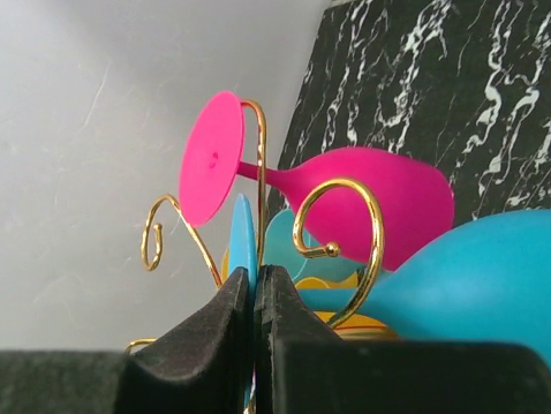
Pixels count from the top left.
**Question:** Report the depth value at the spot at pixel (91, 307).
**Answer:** 74.1 cm

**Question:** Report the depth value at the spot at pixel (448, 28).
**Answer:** 58.6 cm

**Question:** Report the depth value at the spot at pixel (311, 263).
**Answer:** 44.6 cm

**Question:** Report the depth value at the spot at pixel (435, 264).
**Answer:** 16.6 cm

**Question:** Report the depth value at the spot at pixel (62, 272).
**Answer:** 70.8 cm

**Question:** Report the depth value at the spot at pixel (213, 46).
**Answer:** 76.6 cm

